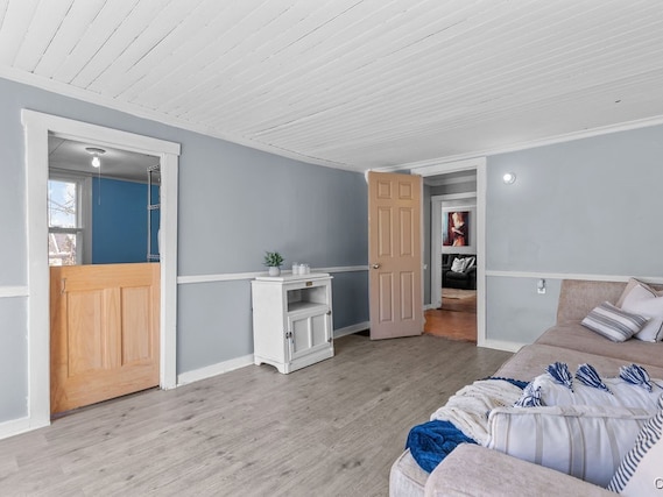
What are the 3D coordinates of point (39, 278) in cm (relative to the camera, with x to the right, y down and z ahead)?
(-191, 20, 228)

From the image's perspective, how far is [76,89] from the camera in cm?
239

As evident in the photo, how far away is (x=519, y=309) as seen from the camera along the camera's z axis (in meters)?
3.88

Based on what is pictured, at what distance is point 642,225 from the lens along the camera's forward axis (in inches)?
126

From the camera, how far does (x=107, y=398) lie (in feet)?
8.83

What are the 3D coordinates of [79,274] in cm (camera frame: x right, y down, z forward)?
(-186, 19, 259)

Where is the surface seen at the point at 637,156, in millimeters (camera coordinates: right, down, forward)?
(2739, -824, 3213)

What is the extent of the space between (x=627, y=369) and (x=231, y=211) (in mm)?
3043

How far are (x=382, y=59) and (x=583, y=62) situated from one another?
120 centimetres

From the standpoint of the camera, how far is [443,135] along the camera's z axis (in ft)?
11.5

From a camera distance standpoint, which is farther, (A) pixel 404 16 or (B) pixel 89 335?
(B) pixel 89 335

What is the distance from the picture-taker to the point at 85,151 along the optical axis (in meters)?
3.67

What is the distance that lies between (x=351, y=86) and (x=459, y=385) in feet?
8.12

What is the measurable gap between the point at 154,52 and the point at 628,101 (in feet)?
11.0

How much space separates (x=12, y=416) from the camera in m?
2.20

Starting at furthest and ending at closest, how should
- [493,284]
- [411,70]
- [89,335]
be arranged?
[493,284] > [89,335] > [411,70]

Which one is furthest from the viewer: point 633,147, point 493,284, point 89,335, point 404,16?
point 493,284

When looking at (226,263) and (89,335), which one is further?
(226,263)

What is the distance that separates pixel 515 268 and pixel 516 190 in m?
0.85

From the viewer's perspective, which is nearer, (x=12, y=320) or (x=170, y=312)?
(x=12, y=320)

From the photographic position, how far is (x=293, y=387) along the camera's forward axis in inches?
117

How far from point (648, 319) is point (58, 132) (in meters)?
4.27

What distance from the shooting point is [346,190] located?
15.8 ft
